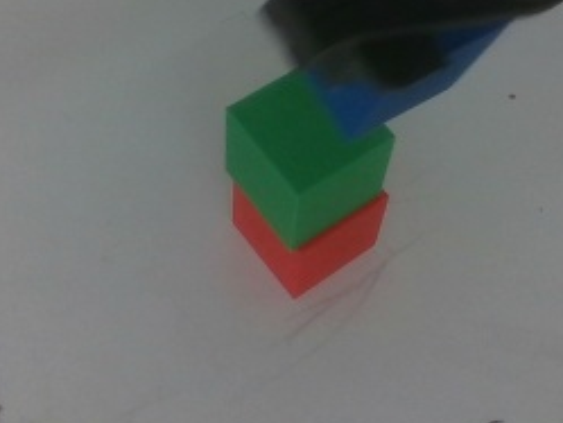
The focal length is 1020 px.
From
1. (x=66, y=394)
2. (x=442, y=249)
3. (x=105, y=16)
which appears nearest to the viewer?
(x=66, y=394)

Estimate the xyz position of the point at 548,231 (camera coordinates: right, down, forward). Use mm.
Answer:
(134, 10, 518)

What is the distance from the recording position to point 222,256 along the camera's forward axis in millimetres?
504

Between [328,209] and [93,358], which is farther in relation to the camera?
[93,358]

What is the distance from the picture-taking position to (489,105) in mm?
560

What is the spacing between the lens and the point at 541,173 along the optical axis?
537 mm

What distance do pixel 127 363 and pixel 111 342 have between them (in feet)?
0.042

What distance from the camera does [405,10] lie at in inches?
10.46

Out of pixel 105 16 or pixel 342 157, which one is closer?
pixel 342 157

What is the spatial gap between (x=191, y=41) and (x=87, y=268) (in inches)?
5.95

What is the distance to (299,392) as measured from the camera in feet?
1.540

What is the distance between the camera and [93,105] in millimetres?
551

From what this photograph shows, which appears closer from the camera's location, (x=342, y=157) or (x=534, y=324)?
(x=342, y=157)

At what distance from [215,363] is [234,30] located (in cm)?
20.1

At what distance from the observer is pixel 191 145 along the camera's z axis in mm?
538

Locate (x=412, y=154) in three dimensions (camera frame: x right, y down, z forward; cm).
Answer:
(7.0, -3.0, 54.3)

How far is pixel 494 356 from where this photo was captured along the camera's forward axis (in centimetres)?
48.2

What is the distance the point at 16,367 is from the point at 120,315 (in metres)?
0.052

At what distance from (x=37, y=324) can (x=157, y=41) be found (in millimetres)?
181

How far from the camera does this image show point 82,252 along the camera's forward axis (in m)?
0.503

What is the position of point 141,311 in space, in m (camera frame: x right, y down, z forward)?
(-0.066, 0.047, 0.488)

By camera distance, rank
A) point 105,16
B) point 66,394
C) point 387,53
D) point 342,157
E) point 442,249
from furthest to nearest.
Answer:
point 105,16, point 442,249, point 66,394, point 342,157, point 387,53

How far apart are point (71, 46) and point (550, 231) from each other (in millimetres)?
280
